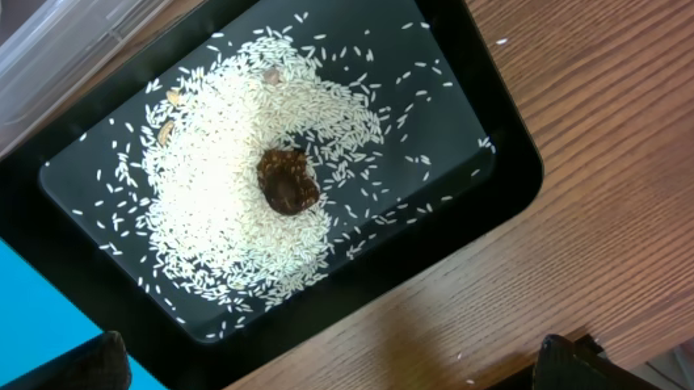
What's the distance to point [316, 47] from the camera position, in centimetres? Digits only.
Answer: 24.5
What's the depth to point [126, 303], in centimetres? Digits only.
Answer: 27.6
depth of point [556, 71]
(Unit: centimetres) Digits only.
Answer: 27.0
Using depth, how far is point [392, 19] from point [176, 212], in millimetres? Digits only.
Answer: 178
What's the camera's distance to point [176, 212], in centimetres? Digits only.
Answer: 27.0
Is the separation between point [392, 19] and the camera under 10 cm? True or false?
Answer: False.
